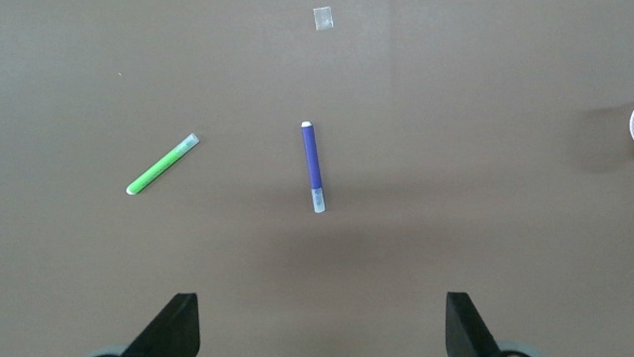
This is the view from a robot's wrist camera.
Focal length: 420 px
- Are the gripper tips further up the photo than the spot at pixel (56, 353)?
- Yes.
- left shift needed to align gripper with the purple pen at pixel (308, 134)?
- Yes.
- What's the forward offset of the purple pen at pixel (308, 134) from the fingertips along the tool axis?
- Approximately 43.6 centimeters.
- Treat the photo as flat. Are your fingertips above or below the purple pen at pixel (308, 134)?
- Below.
